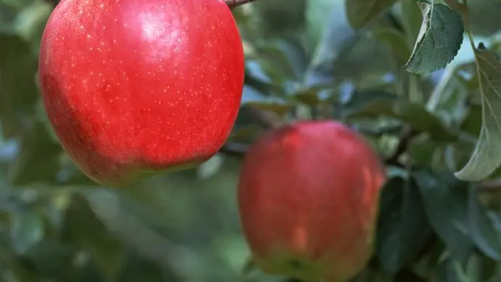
How far away from the viewer does the sunlit leaf located at (436, 39) sit?
43.1 cm
Calculate the distance from the sunlit leaf located at (436, 39) to the large red apple located at (140, 75).
12.2 cm
how far between the spot at (393, 212) and the spot at (167, 62)
23.0 cm
Is it the spot at (393, 212) or the spot at (167, 62) that's closer to the camera?
The spot at (167, 62)
Tell me if the large red apple located at (140, 75) is nearer to the camera than 20 cm. Reply YES or NO.
NO
Distance between the spot at (148, 159) and the spot at (98, 134) please
2.3 cm
90 cm — is the spot at (98, 134) closer than that to the camera? Reply YES or NO.
YES
Tell me the distance from the viewpoint to the spot at (148, 159).
42.7 cm
